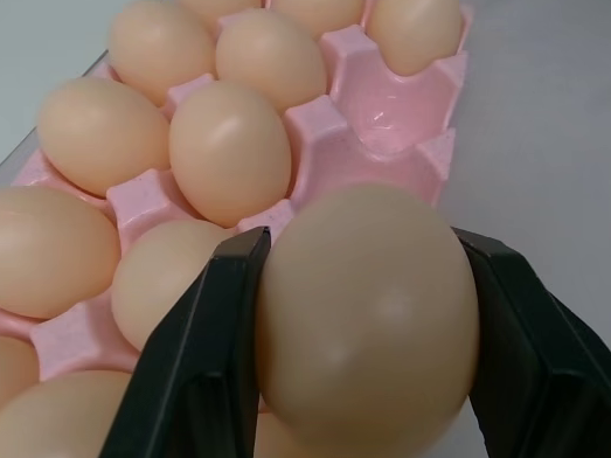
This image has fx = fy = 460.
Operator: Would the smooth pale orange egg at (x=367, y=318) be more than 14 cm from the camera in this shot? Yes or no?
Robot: No
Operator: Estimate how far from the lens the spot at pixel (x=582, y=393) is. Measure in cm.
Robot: 6.2
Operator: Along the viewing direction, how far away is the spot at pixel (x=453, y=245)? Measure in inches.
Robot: 3.1
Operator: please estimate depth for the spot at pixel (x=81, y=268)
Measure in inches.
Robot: 4.7
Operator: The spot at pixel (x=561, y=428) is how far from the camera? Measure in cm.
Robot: 6.4
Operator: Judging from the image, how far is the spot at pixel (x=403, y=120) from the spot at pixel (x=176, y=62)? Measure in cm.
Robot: 8.1
